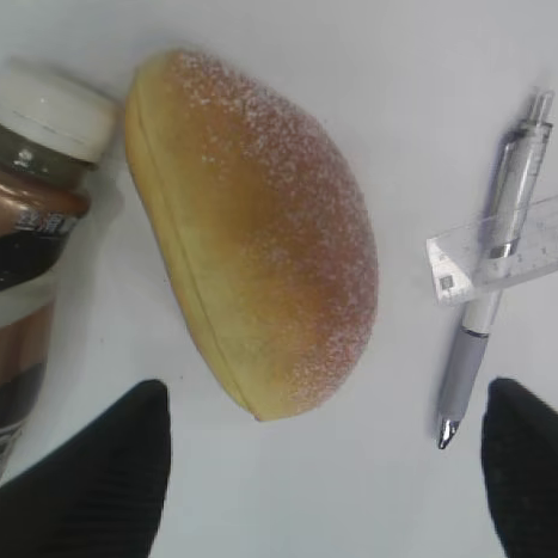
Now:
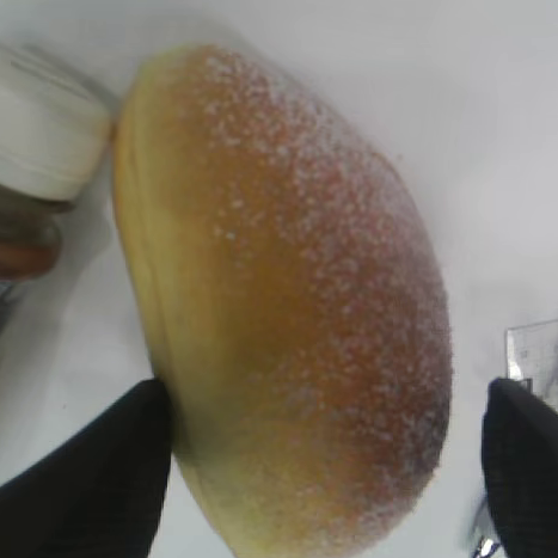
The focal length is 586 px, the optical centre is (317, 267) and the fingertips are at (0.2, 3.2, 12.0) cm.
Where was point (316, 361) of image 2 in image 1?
[279, 230]
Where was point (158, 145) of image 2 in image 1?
[156, 112]
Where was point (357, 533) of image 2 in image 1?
[328, 359]
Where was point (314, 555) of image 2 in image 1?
[302, 384]
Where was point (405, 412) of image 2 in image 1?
[343, 260]
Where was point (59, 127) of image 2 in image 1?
[86, 110]
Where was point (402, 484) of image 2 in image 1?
[350, 314]
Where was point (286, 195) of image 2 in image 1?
[243, 128]
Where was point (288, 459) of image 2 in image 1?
[272, 306]
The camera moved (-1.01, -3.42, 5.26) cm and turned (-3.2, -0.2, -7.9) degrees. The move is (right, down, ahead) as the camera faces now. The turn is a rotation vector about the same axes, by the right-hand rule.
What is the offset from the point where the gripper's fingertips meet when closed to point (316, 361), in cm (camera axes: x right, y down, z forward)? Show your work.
Match in image 1: (279, 230)
Lens distortion: small
Corrected for the turn = (279, 230) rotated by (3.2, 0.2, 7.9) degrees = (289, 192)
Parallax in y = 192 − 361 = -169 px
Pixels from centre = 192 − 267 = -75 px
Depth = (focal length × move down − pixels from centre × move ahead) / parallax = (586 × (-3.42) − (-75) × 5.26) / (-169) = (-2004.12 − (-394.5)) / (-169) = -1609.62 / (-169) = 9.5 cm
Right of the camera = (x − centre x) × depth / focal length = (316 − 317) × 9.5 / 586 = 0.0 cm
Down from the camera = (y − centre y) × depth / focal length = (361 − 267) × 9.5 / 586 = 1.5 cm
Offset = (right, down, depth) − fingertips = (0.0, 1.5, 9.5) − (0.2, 3.2, 12.0) = (-0.2, -1.7, -2.5) cm
Would the fingertips close on that exact spot? no
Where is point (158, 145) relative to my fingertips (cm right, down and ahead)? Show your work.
Match in image 1: (156, 112)
Lens distortion: small
Corrected for the turn = (156, 112) rotated by (3.2, 0.2, 7.9) degrees = (181, 56)
Parallax in y = 56 − 145 = -89 px
Pixels from centre = 56 − 267 = -211 px
Depth = (focal length × move down − pixels from centre × move ahead) / parallax = (586 × (-3.42) − (-211) × 5.26) / (-89) = (-2004.12 − (-1109.86)) / (-89) = -894.26 / (-89) = 10.0 cm
Right of the camera = (x − centre x) × depth / focal length = (158 − 317) × 10.0 / 586 = -2.7 cm
Down from the camera = (y − centre y) × depth / focal length = (145 − 267) × 10.0 / 586 = -2.1 cm
Offset = (right, down, depth) − fingertips = (-2.7, -2.1, 10.0) − (0.2, 3.2, 12.0) = (-2.9, -5.3, -2.0) cm
Would the fingertips close on that exact spot? no
